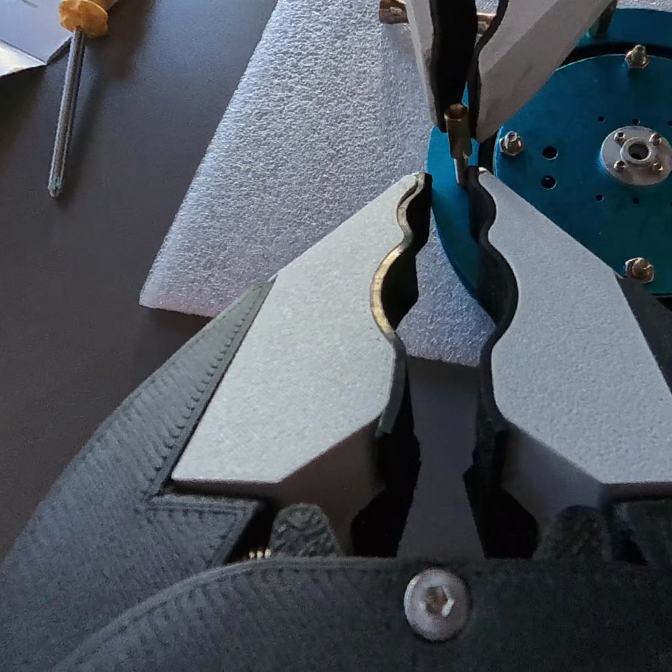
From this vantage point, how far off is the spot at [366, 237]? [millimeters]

106 millimeters

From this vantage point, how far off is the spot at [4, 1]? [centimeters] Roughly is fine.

24 centimeters

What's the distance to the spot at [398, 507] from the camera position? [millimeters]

155 millimeters

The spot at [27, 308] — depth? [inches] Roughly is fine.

8 inches

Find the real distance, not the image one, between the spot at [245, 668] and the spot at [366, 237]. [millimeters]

70 millimeters

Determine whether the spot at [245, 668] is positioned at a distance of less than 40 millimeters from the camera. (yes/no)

no

